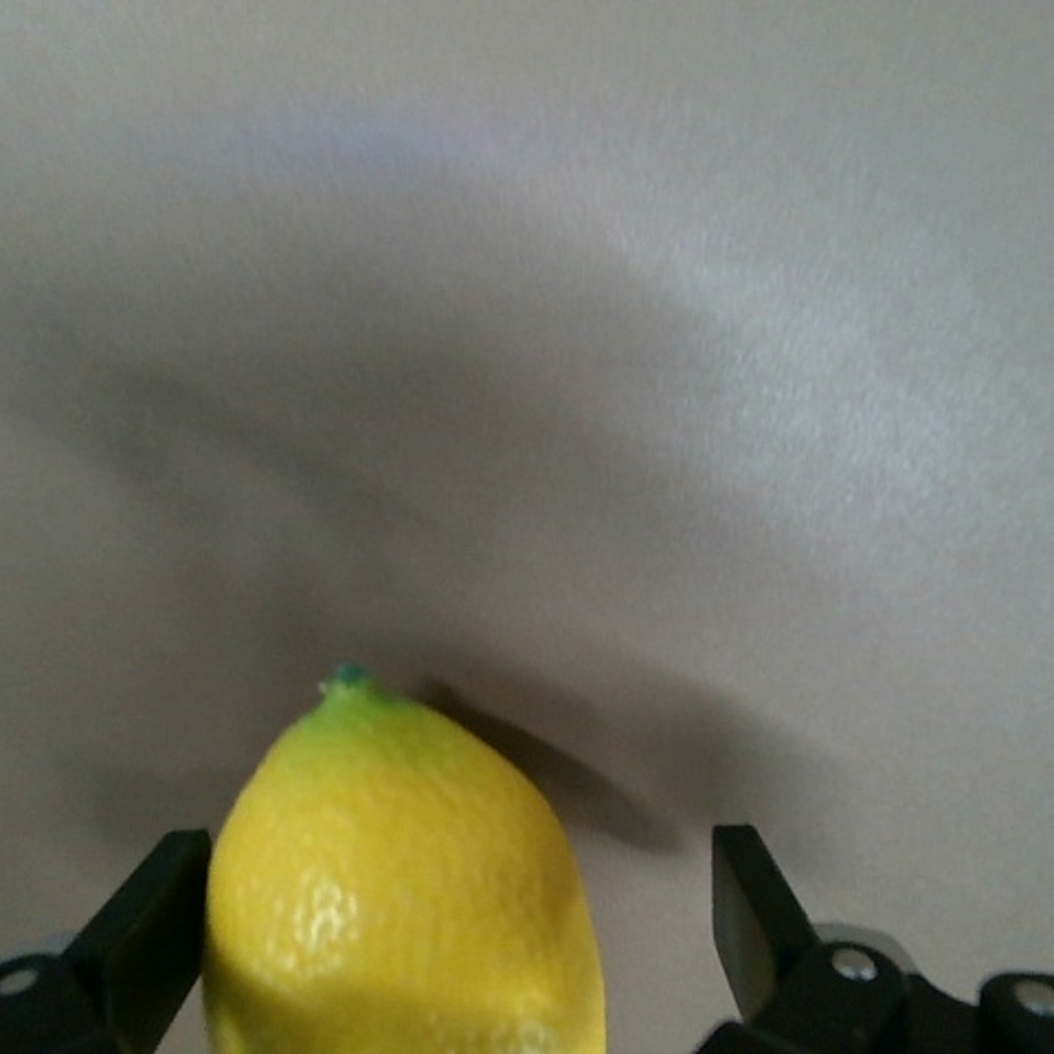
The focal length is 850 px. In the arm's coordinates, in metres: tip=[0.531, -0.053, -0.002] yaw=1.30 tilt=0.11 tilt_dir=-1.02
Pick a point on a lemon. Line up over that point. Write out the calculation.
Lemon: at (402, 901)
Going straight down, the gripper lands at: (465, 839)
Error right in the image ≈ -0.001 m
Error up in the image ≈ 0.020 m, ignoring height (the point only appears below the landing spot because of the viewpoint)
Image right, in the arm's axes = (cos(yaw), sin(yaw)) = (cos(1.30), sin(1.30)) = (0.267, 0.964)
Image up, in the arm's axes = (-sin(yaw), cos(yaw)) = (-0.964, 0.267)
Move = error right × image right + error up × image up = -0.001 × (0.267, 0.964) + 0.020 × (-0.964, 0.267) = (-0.020, 0.004) m
New position = tip + move = (0.531, -0.053) + (-0.020, 0.004) = (0.511, -0.049) m
Distance to move = √((-0.020)² + 0.004²) = 0.02040 m
Lined up already (within 0.02 m)? 0.02040 ≥ 0.02, so no
